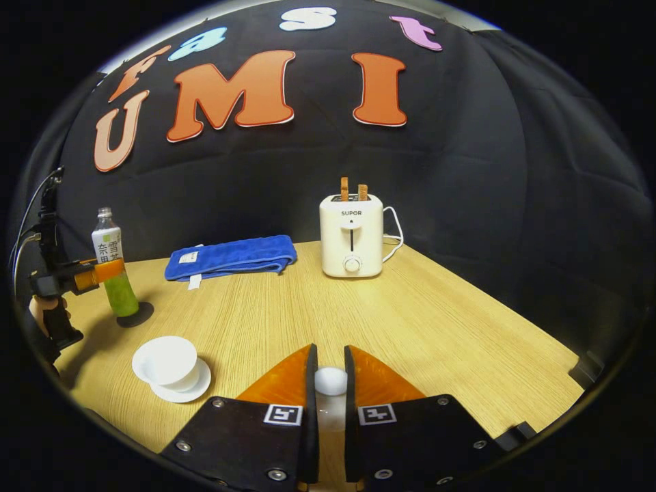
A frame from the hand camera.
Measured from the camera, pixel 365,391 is 84 mm away.
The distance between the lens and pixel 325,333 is 288 mm.
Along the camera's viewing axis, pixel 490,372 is 161 mm out.
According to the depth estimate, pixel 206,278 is 495 mm from the camera.
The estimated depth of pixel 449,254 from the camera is 733 mm.
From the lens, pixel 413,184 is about 693 mm away.
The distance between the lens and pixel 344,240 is 434 mm.
